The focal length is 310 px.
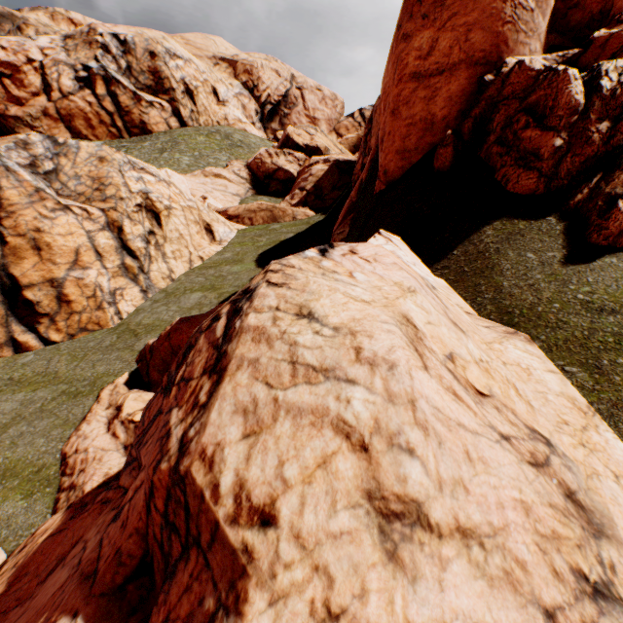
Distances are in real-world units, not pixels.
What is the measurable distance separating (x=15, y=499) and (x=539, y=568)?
977 cm

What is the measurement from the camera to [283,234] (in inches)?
813

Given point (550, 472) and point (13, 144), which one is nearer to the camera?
point (550, 472)

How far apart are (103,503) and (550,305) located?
7462 mm

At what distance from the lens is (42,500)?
270 inches

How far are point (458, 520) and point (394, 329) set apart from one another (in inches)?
50.9

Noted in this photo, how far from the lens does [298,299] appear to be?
2824 mm

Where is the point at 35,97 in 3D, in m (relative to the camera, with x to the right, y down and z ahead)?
(-36.79, -28.49, 41.53)

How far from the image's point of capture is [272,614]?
1.54 m

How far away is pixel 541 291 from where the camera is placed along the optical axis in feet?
14.9

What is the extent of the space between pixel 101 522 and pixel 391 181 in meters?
9.85

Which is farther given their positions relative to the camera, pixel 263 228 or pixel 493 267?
pixel 263 228

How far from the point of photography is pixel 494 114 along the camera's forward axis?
667 centimetres

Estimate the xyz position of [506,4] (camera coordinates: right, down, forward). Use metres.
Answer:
(4.33, -6.81, 6.91)

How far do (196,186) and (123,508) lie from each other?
1179 inches

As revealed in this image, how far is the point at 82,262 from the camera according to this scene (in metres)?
12.9

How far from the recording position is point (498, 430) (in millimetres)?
2406

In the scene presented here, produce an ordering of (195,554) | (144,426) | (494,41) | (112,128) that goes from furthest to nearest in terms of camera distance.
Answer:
1. (112,128)
2. (494,41)
3. (144,426)
4. (195,554)

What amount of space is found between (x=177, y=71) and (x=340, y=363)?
2524 inches

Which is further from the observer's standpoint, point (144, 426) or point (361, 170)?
point (361, 170)

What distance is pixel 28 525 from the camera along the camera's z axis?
21.2ft

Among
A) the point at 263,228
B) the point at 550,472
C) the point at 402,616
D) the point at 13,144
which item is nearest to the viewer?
the point at 402,616

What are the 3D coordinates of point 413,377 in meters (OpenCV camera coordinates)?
(0.72, 0.47, 2.21)
